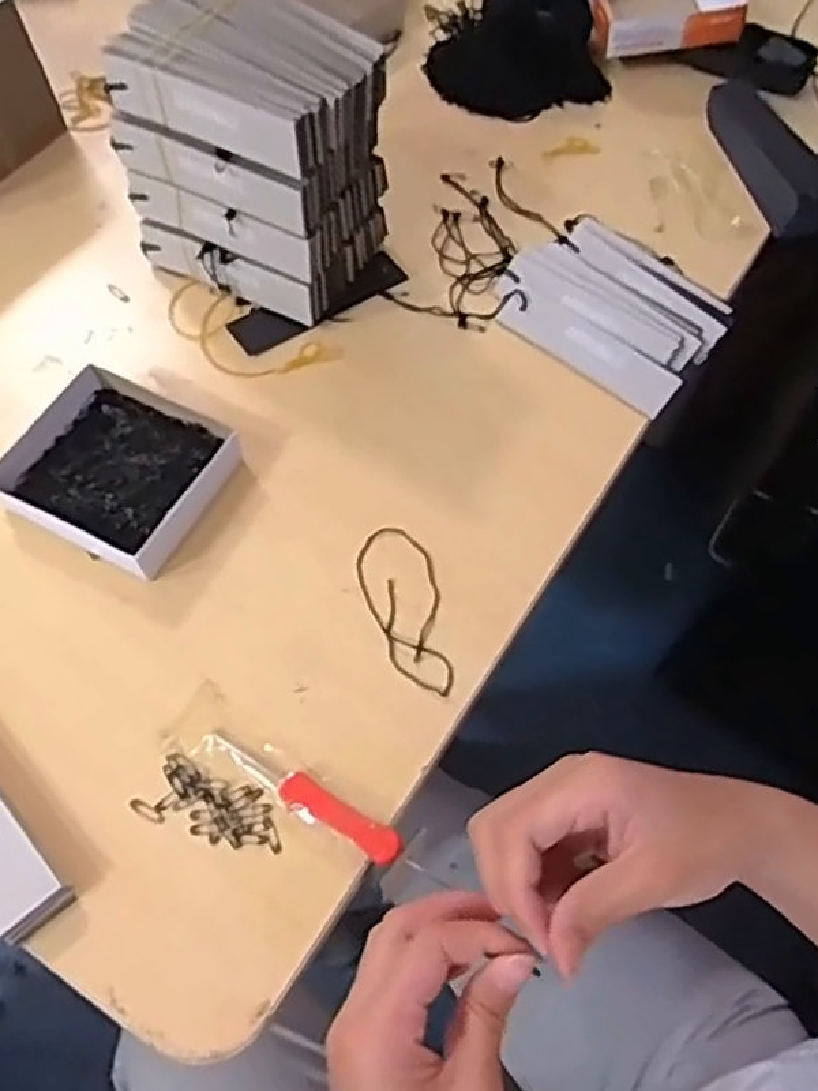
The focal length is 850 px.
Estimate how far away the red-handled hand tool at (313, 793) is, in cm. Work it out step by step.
Opposite edges: (207, 734), (398, 855)
Physical span across the view ~ 11.2 cm
Span in pixels = sqrt((398 - 207)**2 + (855 - 734)**2) = 226 px
Distance = focal length * physical span / span in pixels = 850 * 11.2 / 226 = 42.1 cm
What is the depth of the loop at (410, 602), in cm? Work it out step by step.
Opposite edges: (391, 525), (435, 694)
Physical span across the view ~ 9.7 cm
Span in pixels = sqrt((435 - 391)**2 + (694 - 525)**2) = 175 px
Distance = focal length * physical span / span in pixels = 850 * 9.7 / 175 = 47.1 cm
